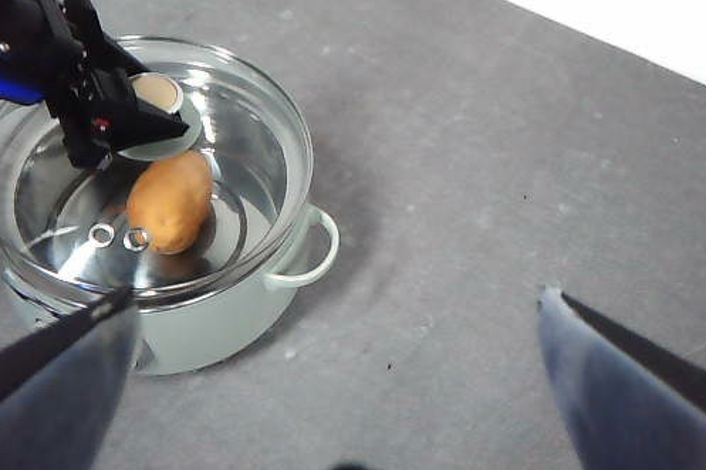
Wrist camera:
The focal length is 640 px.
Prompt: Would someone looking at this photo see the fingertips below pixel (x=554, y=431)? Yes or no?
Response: No.

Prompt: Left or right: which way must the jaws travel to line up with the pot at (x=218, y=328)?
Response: Left, judging by the image.

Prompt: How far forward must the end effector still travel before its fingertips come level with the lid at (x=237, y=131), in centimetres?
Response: Approx. 41.5 centimetres.

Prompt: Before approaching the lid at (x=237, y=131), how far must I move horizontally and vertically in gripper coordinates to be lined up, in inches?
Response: The alignment correction needed for the lid at (x=237, y=131) in the gripper's own frame is 3.5 inches left and 3.5 inches down.

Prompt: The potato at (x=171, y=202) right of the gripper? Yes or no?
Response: No

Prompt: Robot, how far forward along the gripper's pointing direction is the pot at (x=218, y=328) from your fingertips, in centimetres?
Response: 28.2 centimetres.

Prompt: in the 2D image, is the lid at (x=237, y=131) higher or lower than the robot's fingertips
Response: In the 2D image, the lid at (x=237, y=131) appears higher than the robot's fingertips.

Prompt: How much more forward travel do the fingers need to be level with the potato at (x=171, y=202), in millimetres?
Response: Around 355 millimetres forward.

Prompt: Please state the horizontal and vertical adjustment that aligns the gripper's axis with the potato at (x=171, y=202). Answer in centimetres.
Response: Move the gripper 13.5 centimetres left and 13.1 centimetres down.

